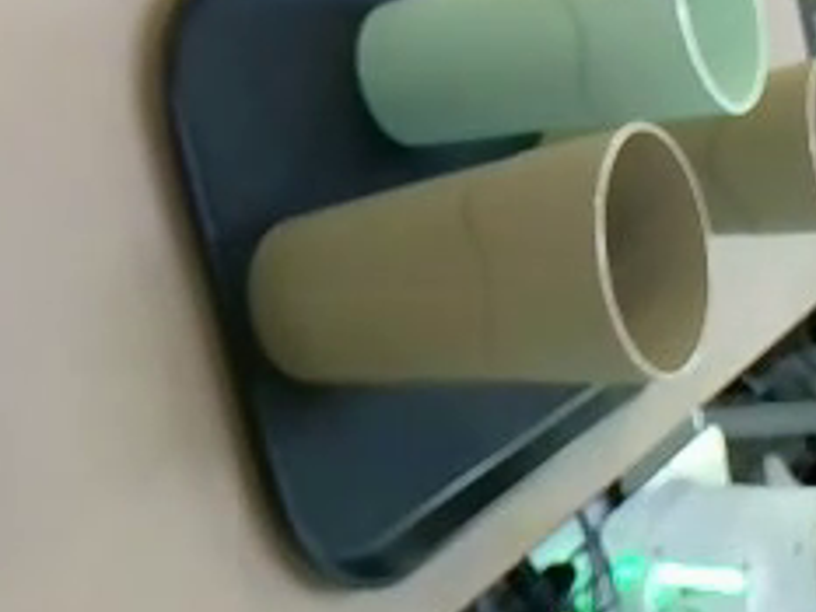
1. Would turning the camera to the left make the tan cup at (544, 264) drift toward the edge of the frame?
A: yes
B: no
A
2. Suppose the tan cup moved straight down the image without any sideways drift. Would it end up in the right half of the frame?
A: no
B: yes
B
